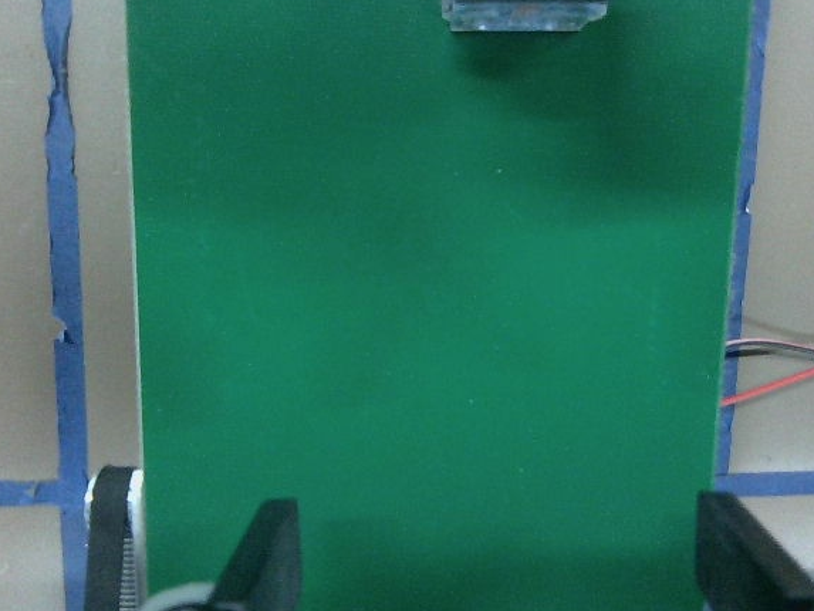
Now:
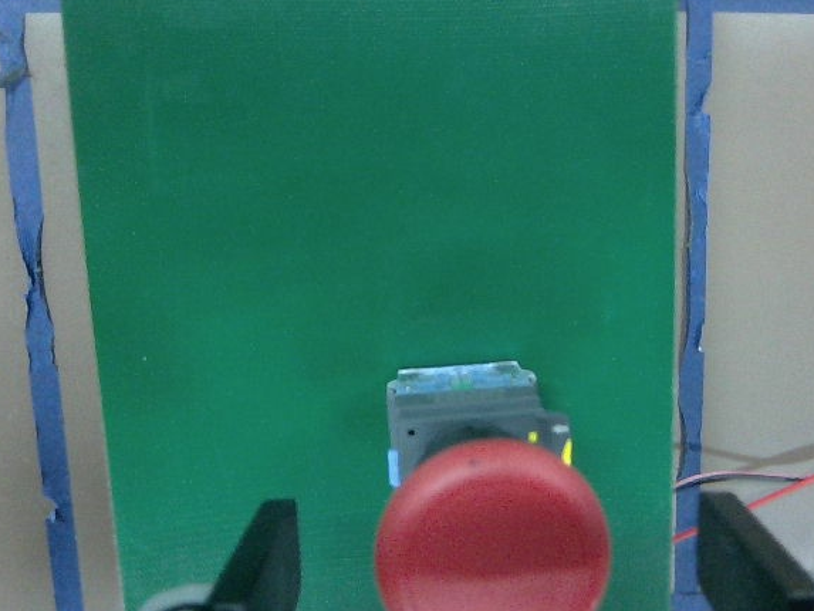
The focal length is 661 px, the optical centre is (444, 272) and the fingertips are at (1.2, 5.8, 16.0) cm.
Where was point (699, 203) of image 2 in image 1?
[757, 54]
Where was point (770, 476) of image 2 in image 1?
[812, 350]
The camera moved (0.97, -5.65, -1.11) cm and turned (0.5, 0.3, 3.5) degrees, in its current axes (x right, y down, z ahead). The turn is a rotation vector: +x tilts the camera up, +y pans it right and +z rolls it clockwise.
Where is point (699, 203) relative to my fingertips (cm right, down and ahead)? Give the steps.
Match in image 1: (757, 54)
Lens distortion: small
Without the rotation = (757, 54) rotated by (-0.5, -0.3, -3.5) degrees = (738, 42)
Parallax in y = 42 - 203 = -161 px
Pixels from centre = 42 - 272 = -230 px
Depth = (focal length * move down - pixels from centre * move ahead) / parallax = (661 * (-5.65) - (-230) * (-1.11)) / (-161) = (-3734.65 - 255.3) / (-161) = -3989.95 / (-161) = 24.8 cm
Right of the camera = (x - centre x) * depth / focal length = (699 - 444) * 24.8 / 661 = 9.6 cm
Down from the camera = (y - centre y) * depth / focal length = (203 - 272) * 24.8 / 661 = -2.6 cm
Offset = (right, down, depth) - fingertips = (9.6, -2.6, 24.8) - (1.2, 5.8, 16.0) = (8.4, -8.4, 8.8) cm
Is that point where the fingertips would close? no
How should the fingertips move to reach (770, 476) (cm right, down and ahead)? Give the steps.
Match in image 1: (812, 350)
Lens distortion: small
Without the rotation = (812, 350) rotated by (-0.5, -0.3, -3.5) degrees = (812, 333)
Parallax in y = 333 - 476 = -143 px
Pixels from centre = 333 - 272 = 61 px
Depth = (focal length * move down - pixels from centre * move ahead) / parallax = (661 * (-5.65) - 61 * (-1.11)) / (-143) = (-3734.65 - (-67.71)) / (-143) = -3666.94 / (-143) = 25.6 cm
Right of the camera = (x - centre x) * depth / focal length = (770 - 444) * 25.6 / 661 = 12.6 cm
Down from the camera = (y - centre y) * depth / focal length = (476 - 272) * 25.6 / 661 = 7.9 cm
Offset = (right, down, depth) - fingertips = (12.6, 7.9, 25.6) - (1.2, 5.8, 16.0) = (11.4, 2.1, 9.6) cm
Is that point where the fingertips would close? no
